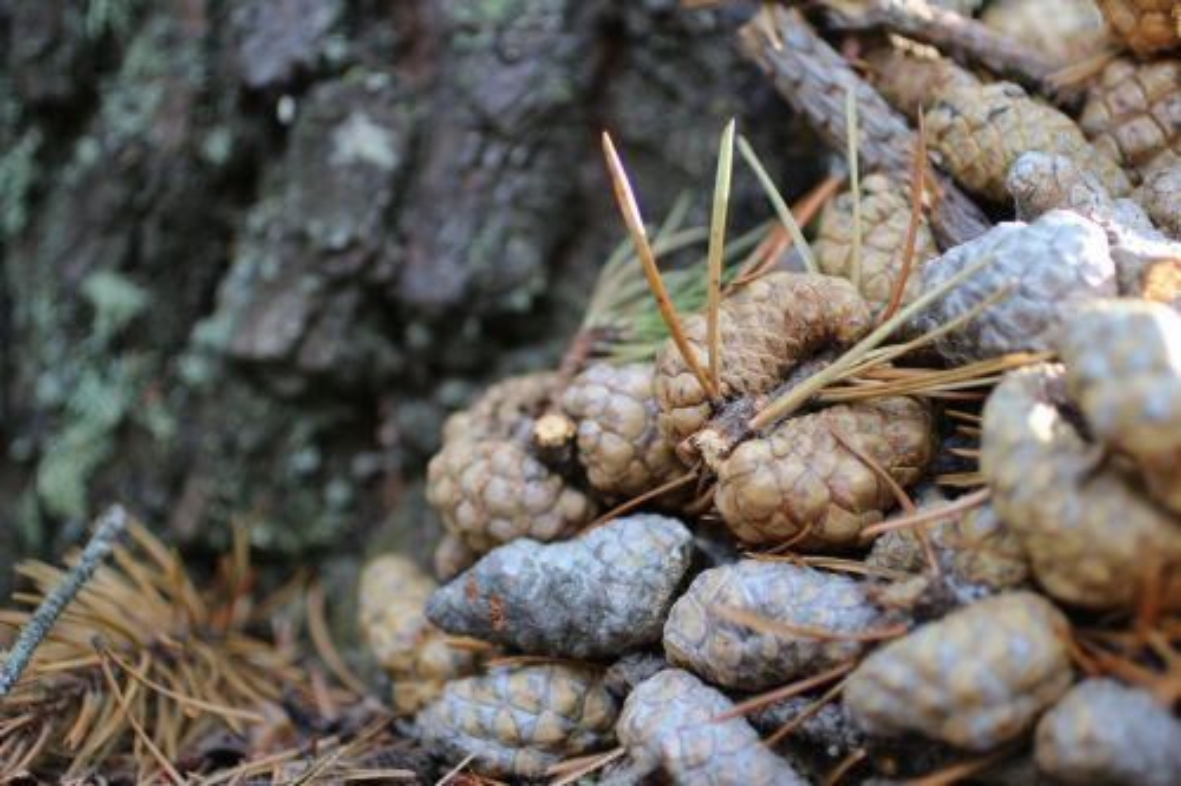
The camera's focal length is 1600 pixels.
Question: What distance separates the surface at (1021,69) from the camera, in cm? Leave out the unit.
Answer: 30.7

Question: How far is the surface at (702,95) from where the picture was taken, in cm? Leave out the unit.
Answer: 36.0

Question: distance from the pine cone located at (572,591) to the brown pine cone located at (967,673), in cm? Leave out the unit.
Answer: 7.9

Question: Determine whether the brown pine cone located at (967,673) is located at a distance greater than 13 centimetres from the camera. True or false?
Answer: true

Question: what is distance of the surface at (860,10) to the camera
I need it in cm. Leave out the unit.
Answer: 32.1

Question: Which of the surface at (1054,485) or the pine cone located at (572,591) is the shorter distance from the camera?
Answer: surface at (1054,485)

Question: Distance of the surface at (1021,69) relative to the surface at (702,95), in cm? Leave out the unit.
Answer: 7.8

